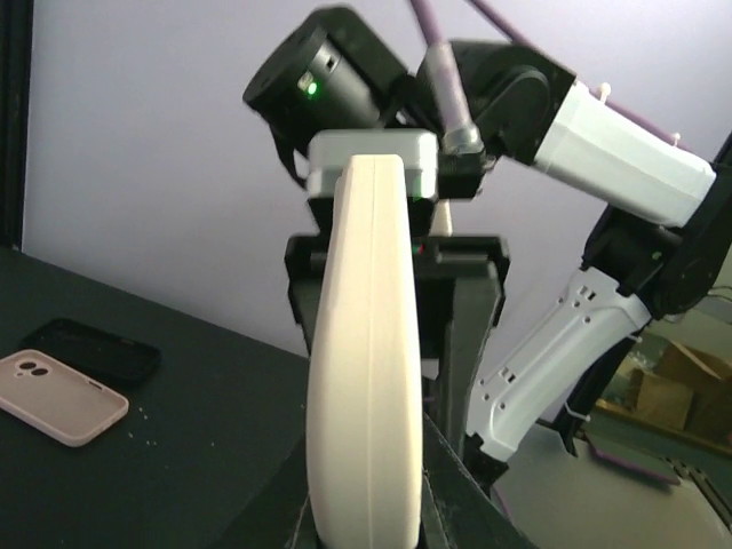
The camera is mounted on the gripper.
Which sits in front relative to the camera, the surface at (x=685, y=333) or the pink phone case seen at (x=63, y=395)? Use a full sentence.
Answer:
In this photo, of the surface at (x=685, y=333) and the pink phone case seen at (x=63, y=395), the one closer to the camera is the pink phone case seen at (x=63, y=395).
depth from camera for the surface at (x=593, y=264)
A rough figure will do. Use a full sentence.
Answer:
The camera is separated from the surface at (x=593, y=264) by 419mm.
So which is further, the surface at (x=32, y=232) or the surface at (x=184, y=430)? Use a full sentence.
Answer:
Comparing the surface at (x=184, y=430) and the surface at (x=32, y=232), the more distant object is the surface at (x=32, y=232).
Which one is more distant from the lens: the surface at (x=547, y=378) or the surface at (x=55, y=215)? Use a full sentence.
Answer:
Ranking the surface at (x=547, y=378) and the surface at (x=55, y=215) by depth, the farther comes out as the surface at (x=55, y=215).
Straight-line distance, the surface at (x=674, y=181) to the pink phone case seen at (x=63, y=395)? A rough figure will do. Use a full sentence.
Answer:
Taking depth into account, the surface at (x=674, y=181) and the pink phone case seen at (x=63, y=395) are 624mm apart.
